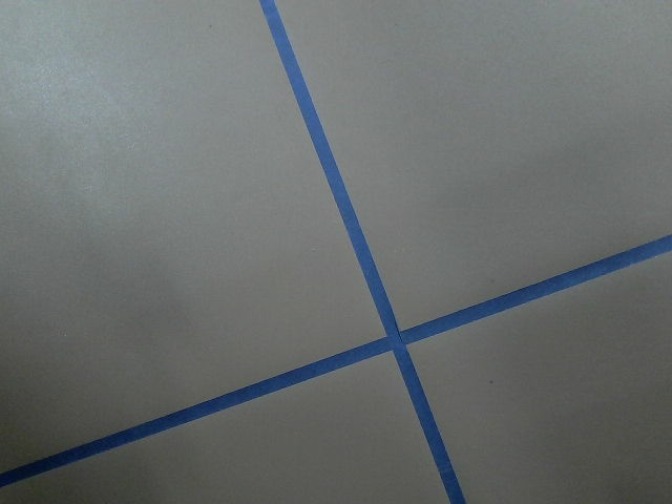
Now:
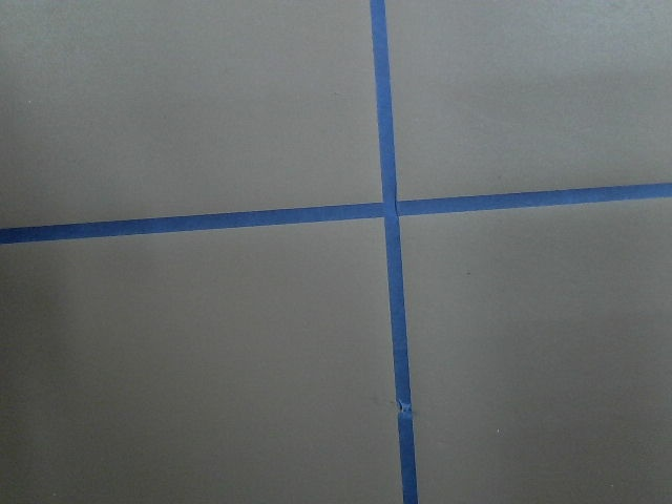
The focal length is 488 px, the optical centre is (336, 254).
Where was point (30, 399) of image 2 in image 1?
out of view
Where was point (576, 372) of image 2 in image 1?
[636, 452]
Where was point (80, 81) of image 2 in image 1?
[99, 306]
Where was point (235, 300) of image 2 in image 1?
[280, 463]
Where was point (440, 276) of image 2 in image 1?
[464, 392]
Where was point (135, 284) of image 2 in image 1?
[191, 468]
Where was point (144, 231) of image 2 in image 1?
[185, 420]
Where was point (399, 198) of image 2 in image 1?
[401, 328]
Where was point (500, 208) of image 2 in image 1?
[502, 310]
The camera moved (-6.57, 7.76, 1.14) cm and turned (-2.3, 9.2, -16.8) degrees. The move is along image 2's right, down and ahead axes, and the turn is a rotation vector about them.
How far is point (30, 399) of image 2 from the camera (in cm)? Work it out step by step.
Match in image 1: out of view, so can't triangulate
Depth by eye ≈ 32.5 cm
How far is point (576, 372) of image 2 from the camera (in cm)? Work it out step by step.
Match in image 1: (636, 452)
Lens distortion: small
Corrected for the turn = (636, 452) rotated by (2.3, -9.2, 16.8) degrees = (475, 477)
Parallax in y = 477 − 372 = 105 px
Pixels from centre = 477 − 254 = 223 px
Depth = (focal length × move down − pixels from centre × move ahead) / parallax = (488 × 7.76 − 223 × 1.14) / 105 = (3786.88 − 254.22) / 105 = 3532.66 / 105 = 33.6 cm
